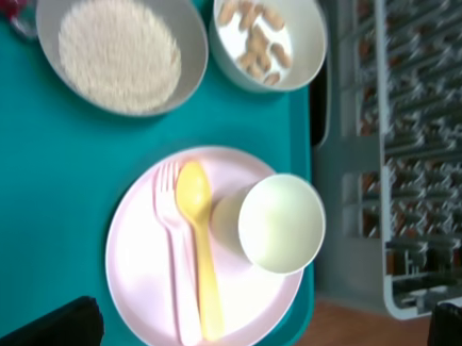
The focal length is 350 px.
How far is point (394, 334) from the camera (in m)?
0.433
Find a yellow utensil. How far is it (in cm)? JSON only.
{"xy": [193, 187], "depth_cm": 30.9}
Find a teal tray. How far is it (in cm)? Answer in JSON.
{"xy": [34, 171], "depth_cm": 26.2}
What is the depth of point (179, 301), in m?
0.301
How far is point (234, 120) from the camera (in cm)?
34.3
